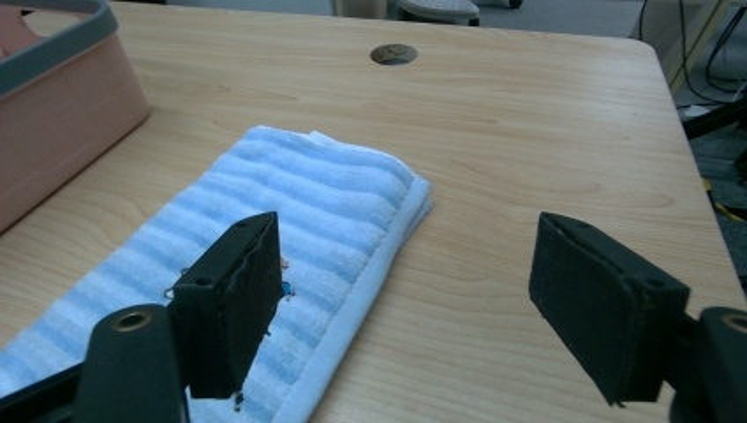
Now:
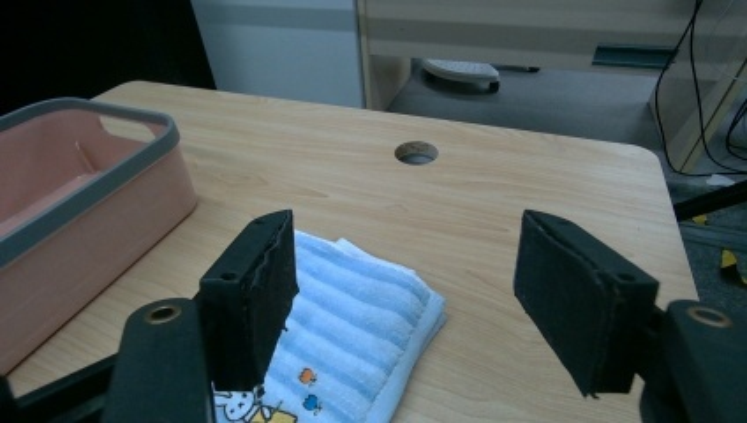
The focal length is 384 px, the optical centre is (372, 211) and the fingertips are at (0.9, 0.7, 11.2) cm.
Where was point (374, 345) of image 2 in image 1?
[352, 228]
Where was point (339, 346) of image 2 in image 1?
[313, 233]
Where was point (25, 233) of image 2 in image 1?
out of view
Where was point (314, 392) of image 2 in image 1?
[286, 279]
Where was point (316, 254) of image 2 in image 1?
[284, 147]
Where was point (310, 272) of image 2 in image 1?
[279, 165]
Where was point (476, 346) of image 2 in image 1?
[465, 229]
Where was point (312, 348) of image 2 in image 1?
[283, 236]
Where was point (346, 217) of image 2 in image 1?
[318, 117]
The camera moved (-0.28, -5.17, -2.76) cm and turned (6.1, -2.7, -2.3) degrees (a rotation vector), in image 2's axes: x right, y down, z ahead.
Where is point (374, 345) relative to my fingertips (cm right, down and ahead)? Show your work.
In image 1: (352, 228)
Lens distortion: small
With the camera's turn undone = (352, 228) rotated by (-6.1, 2.7, 2.3) degrees = (369, 269)
Disparity in y = 269 - 345 = -76 px
Pixels from centre = 269 - 211 = 58 px
Depth = (focal length * move down - pixels from centre * move ahead) / disparity = (384 * (-5.17) - 58 * (-2.76)) / (-76) = (-1985.28 - (-160.08)) / (-76) = -1825.2 / (-76) = 24.0 cm
Right of the camera = (x - centre x) * depth / focal length = (374 - 372) * 24.0 / 384 = 0.1 cm
Down from the camera = (y - centre y) * depth / focal length = (345 - 211) * 24.0 / 384 = 8.4 cm
Offset = (right, down, depth) - fingertips = (0.1, 8.4, 24.0) - (0.9, 0.7, 11.2) = (-0.8, 7.7, 12.8) cm
If I closed now, would that point be between the fingertips? no
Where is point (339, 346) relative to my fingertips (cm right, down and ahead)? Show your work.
In image 1: (313, 233)
Lens distortion: small
With the camera's turn undone = (313, 233) rotated by (-6.1, 2.7, 2.3) degrees = (329, 272)
Disparity in y = 272 - 346 = -74 px
Pixels from centre = 272 - 211 = 61 px
Depth = (focal length * move down - pixels from centre * move ahead) / disparity = (384 * (-5.17) - 61 * (-2.76)) / (-74) = (-1985.28 - (-168.36)) / (-74) = -1816.92 / (-74) = 24.6 cm
Right of the camera = (x - centre x) * depth / focal length = (339 - 372) * 24.6 / 384 = -2.1 cm
Down from the camera = (y - centre y) * depth / focal length = (346 - 211) * 24.6 / 384 = 8.6 cm
Offset = (right, down, depth) - fingertips = (-2.1, 8.6, 24.6) - (0.9, 0.7, 11.2) = (-3.0, 7.9, 13.4) cm
If I closed now, would that point be between the fingertips? no
